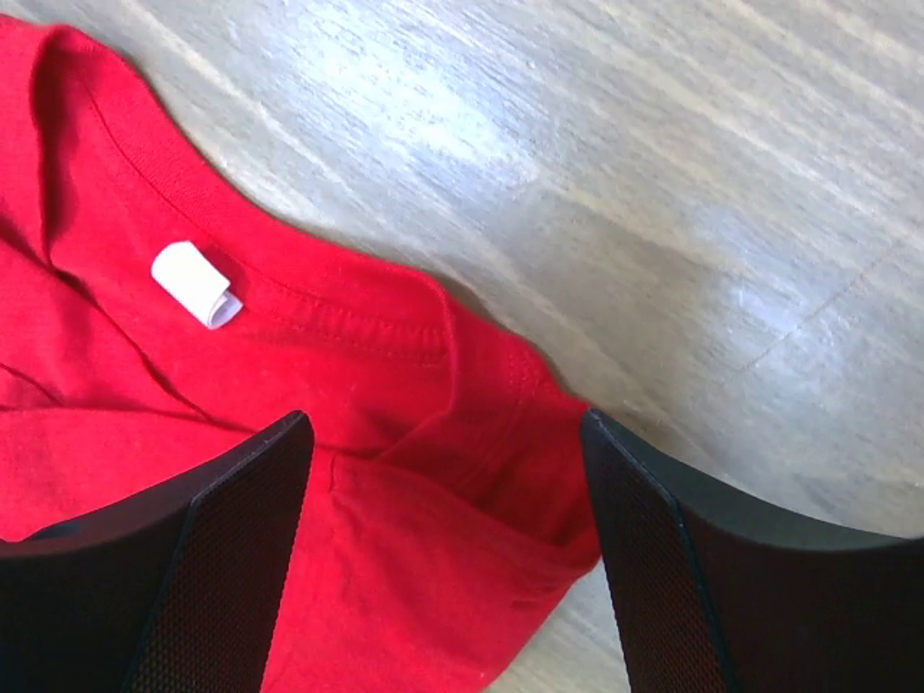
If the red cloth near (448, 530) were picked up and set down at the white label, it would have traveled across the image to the left.
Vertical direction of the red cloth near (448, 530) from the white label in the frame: down
